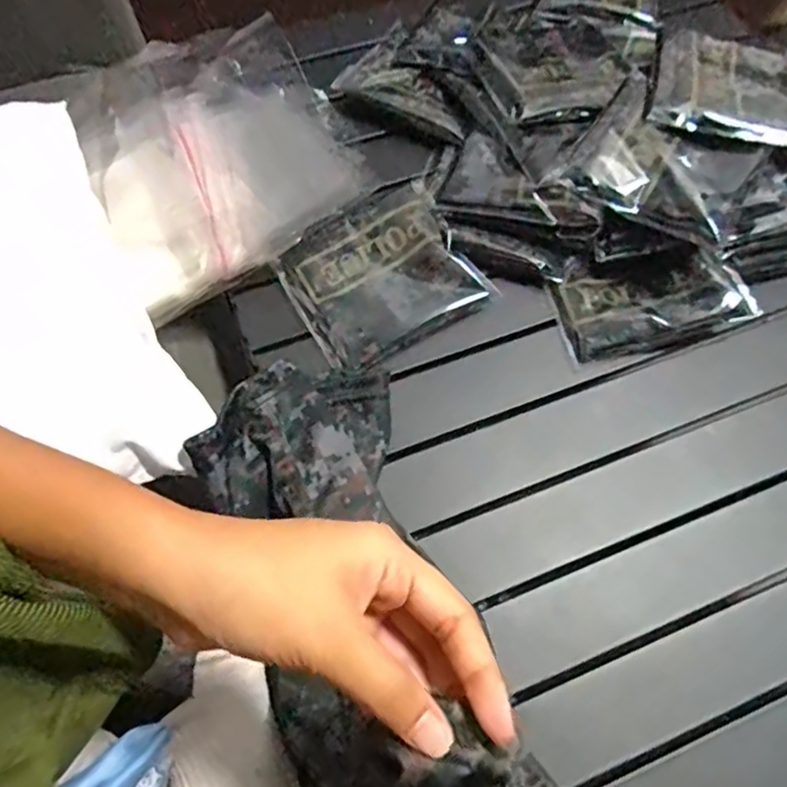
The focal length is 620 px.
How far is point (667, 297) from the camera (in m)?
0.467
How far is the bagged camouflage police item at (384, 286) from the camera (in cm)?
48.7
